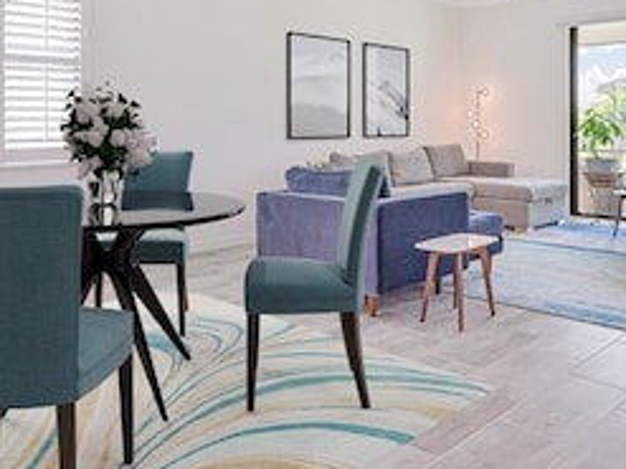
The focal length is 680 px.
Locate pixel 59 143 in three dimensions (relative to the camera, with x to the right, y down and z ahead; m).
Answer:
(-1.86, -0.71, 5.07)

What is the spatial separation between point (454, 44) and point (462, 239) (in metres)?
5.19

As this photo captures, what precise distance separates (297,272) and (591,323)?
1.96 meters

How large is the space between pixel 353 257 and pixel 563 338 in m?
1.51

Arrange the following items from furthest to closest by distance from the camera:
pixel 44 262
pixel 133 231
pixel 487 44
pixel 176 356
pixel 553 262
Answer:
pixel 487 44
pixel 553 262
pixel 176 356
pixel 133 231
pixel 44 262

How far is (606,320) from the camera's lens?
393 centimetres

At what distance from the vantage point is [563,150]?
7.84 meters

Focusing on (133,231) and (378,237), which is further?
(378,237)

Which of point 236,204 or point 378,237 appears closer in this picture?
point 236,204

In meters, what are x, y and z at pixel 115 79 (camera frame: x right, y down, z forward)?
(-1.53, -1.23, 5.23)

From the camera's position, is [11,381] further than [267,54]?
No

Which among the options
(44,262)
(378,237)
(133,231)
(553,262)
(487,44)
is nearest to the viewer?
(44,262)

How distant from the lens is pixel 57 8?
192 inches

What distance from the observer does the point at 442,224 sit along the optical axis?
15.1 ft

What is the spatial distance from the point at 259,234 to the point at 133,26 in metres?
2.00

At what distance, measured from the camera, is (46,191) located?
1804mm

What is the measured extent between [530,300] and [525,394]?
4.98 feet

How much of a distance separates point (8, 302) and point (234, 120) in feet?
14.6

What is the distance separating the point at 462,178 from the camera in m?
7.77

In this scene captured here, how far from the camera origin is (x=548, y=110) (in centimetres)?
791

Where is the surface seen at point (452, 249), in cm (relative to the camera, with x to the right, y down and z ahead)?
(82, 7, 395)

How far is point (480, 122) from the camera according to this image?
28.2 feet

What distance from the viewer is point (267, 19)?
6.33 metres
